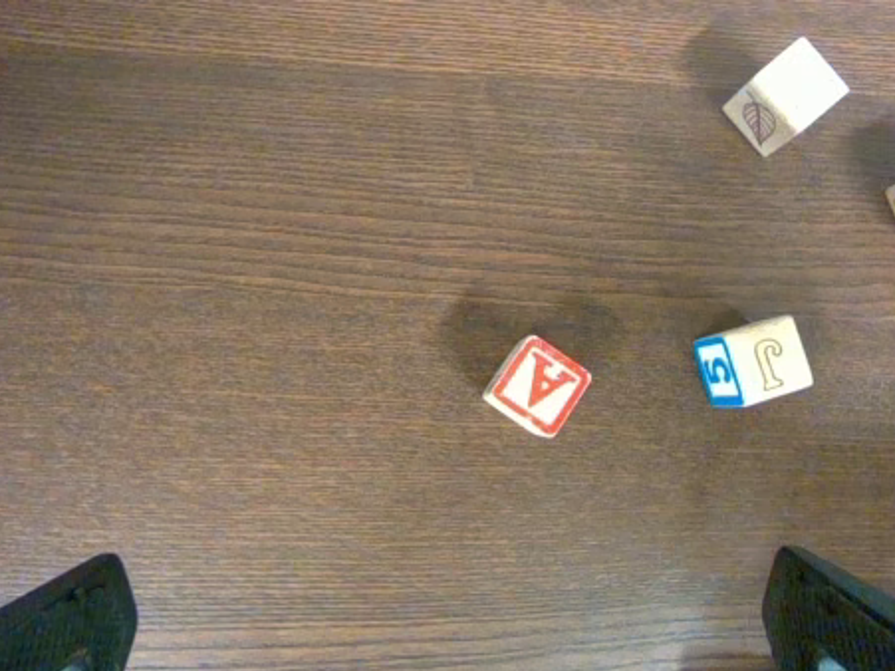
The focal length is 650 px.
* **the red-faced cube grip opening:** 3.2 cm
